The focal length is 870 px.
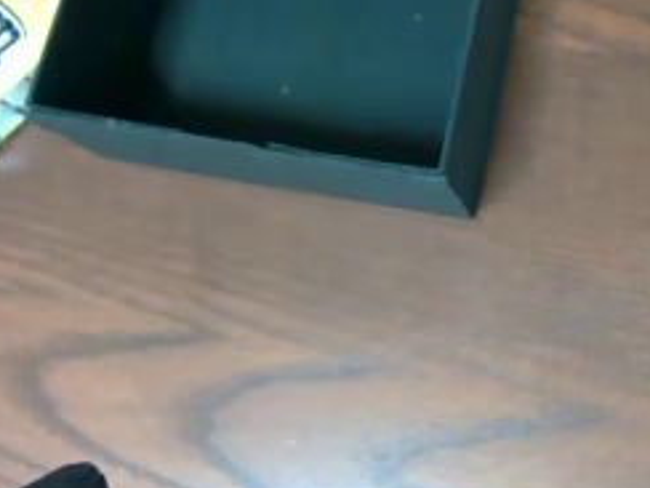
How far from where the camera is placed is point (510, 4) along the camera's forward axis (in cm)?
42.8

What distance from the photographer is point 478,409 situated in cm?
41.2

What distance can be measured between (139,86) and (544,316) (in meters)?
0.25

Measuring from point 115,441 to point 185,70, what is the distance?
195 mm

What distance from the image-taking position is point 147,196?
0.49 metres

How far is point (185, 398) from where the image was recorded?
0.46 meters

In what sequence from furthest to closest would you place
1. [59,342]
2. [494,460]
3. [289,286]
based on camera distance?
[59,342], [289,286], [494,460]

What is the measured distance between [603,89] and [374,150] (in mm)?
122

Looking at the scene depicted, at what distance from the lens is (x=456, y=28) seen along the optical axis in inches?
17.76

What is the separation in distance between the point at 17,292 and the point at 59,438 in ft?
0.27

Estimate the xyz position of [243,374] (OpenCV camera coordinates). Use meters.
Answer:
(-0.037, 0.064, 0.451)

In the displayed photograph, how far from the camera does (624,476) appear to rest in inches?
15.15

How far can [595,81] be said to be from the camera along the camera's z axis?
42.5 centimetres

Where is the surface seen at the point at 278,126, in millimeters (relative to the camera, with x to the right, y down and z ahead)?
(-22, -62, 470)

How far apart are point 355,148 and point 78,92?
5.36 inches

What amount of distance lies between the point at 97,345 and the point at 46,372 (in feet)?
0.10

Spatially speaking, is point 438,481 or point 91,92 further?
point 91,92

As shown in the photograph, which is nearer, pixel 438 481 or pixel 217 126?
pixel 438 481

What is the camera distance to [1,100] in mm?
489

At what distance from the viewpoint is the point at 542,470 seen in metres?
0.40

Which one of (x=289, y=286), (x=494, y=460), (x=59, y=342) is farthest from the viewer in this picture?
(x=59, y=342)

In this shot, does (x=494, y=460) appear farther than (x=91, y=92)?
No

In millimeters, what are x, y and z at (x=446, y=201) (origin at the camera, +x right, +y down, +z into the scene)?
(57, -20, 400)
